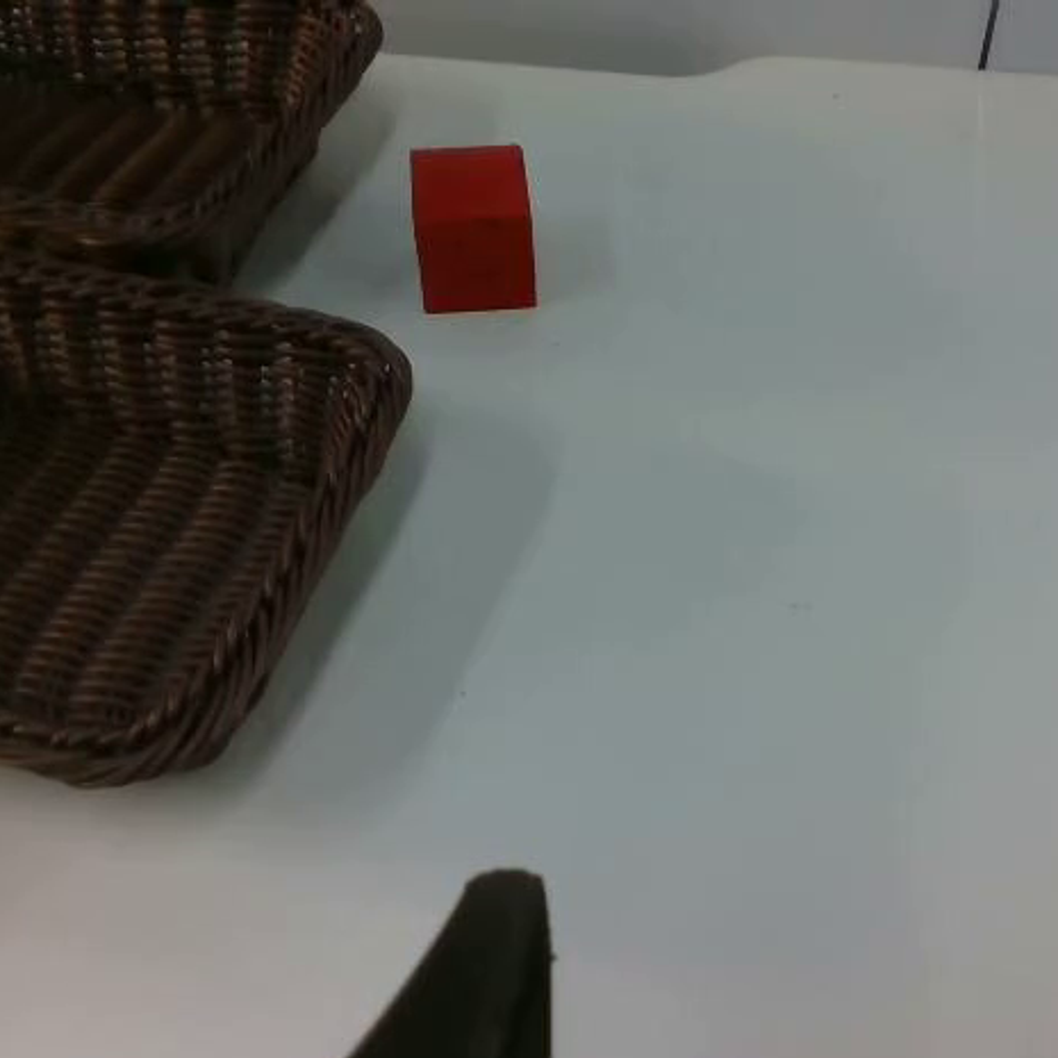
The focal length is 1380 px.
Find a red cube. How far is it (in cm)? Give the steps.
Position in the image: (474, 224)
Edge pixels: (469, 147), (477, 311)
Size in pixels = sqrt((477 - 469)^2 + (311 - 147)^2) = 164 px
Physical size: about 6.7 cm
Depth = focal length * physical size / size in pixels = 1380 * 6.7 / 164 = 56.4 cm
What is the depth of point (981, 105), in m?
0.70
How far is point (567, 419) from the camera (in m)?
0.56
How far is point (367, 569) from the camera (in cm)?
50.4
